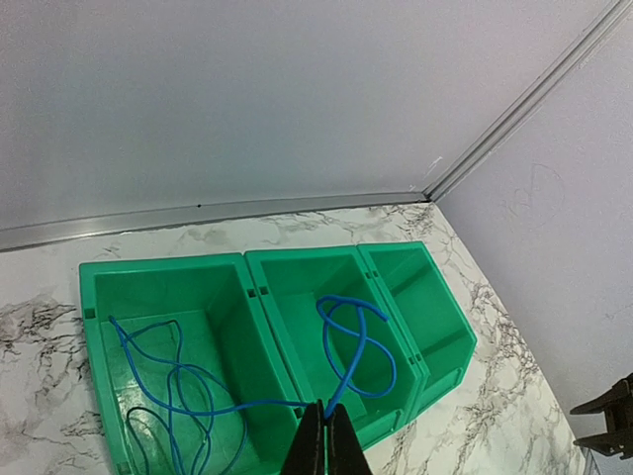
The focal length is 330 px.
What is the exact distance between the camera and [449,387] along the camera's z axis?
344mm

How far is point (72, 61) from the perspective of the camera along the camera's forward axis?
0.154m

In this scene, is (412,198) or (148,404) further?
(412,198)

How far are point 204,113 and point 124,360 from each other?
0.214 metres

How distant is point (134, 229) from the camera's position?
0.976ft

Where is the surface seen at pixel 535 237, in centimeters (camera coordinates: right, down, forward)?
(43.9, -1.5, 59.5)

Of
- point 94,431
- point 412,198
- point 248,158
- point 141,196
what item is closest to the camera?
point 94,431

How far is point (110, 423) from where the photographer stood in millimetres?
133

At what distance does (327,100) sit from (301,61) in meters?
0.068

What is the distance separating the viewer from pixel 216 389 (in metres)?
0.246

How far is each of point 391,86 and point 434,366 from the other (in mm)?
341

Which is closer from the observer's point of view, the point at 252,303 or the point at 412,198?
the point at 252,303

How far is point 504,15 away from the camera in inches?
12.37

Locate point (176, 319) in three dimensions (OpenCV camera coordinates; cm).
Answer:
(-12.5, 6.4, 26.2)

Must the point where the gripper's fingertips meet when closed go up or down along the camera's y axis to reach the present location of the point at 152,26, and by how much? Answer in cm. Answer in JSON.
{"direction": "up", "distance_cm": 19.7}

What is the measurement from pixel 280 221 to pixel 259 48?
0.217m

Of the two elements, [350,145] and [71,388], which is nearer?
[71,388]

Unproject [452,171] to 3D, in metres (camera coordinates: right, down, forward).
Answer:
(0.287, -0.160, 0.692)

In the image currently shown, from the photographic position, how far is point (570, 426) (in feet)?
1.709

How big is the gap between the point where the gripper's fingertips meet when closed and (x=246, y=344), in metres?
0.150

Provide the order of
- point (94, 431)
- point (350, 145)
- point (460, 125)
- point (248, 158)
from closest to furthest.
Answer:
point (94, 431) → point (248, 158) → point (350, 145) → point (460, 125)

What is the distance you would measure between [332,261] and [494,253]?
511 millimetres

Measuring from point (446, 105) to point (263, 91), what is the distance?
0.307m

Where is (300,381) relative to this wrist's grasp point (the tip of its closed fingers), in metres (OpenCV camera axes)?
(-0.016, 0.037, 0.114)

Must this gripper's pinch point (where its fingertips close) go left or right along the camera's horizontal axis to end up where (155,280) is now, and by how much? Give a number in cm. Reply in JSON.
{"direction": "left", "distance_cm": 11.6}

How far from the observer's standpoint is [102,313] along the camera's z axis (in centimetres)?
21.0

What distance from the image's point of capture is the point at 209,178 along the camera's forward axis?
0.338 metres
